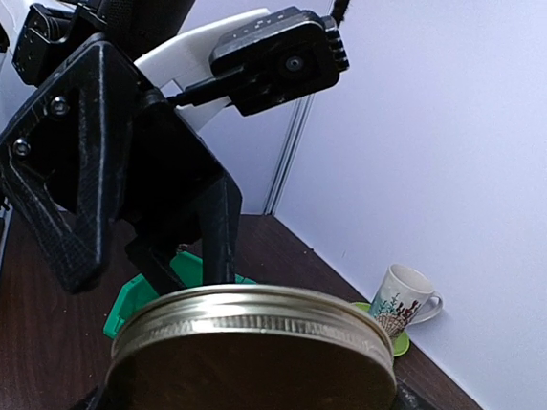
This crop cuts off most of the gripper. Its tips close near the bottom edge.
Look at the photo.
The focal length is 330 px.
<question>how about the round tan metal lid near (x=239, y=372), up or down from the gripper's centerline in the gripper cam?</question>
<answer>up</answer>
